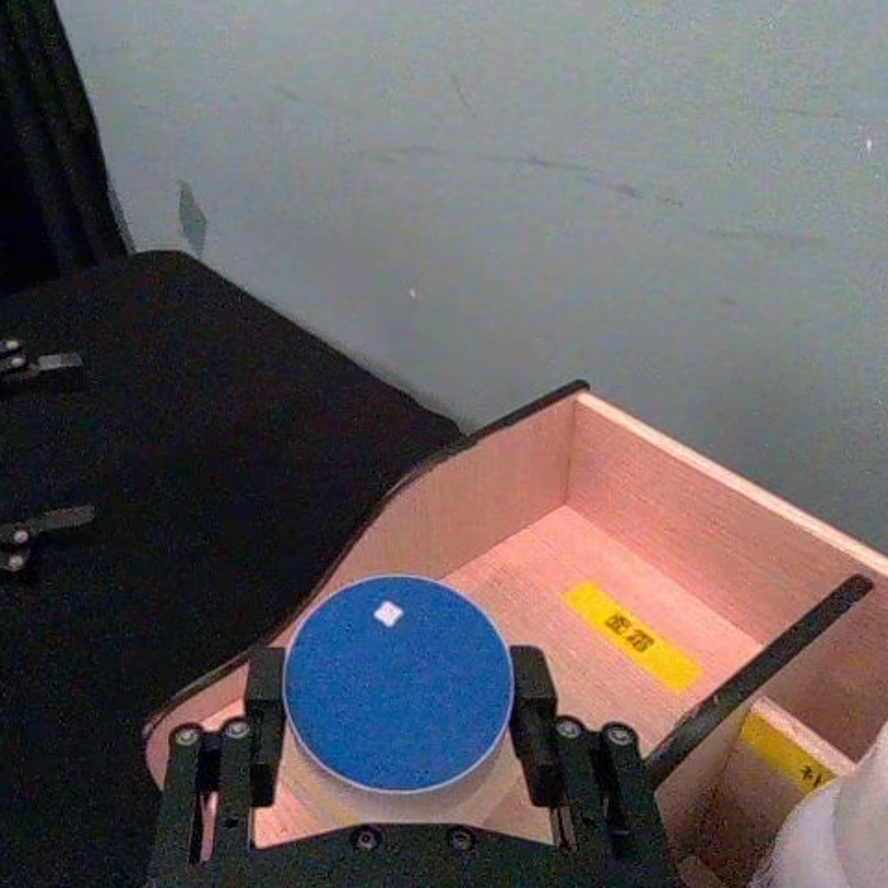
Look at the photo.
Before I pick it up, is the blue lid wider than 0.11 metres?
No.

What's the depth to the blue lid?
0.148 metres.

